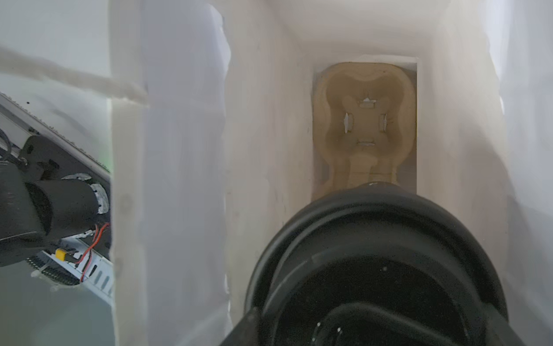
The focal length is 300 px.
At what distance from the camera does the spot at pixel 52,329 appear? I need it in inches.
about 17.3 inches
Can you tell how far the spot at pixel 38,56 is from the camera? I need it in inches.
about 17.2 inches
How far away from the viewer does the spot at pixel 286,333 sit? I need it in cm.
about 8.6 centimetres
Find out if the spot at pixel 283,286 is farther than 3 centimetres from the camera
yes
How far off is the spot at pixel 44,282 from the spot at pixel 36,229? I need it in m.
about 0.158 metres
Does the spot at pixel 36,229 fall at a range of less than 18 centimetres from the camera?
no
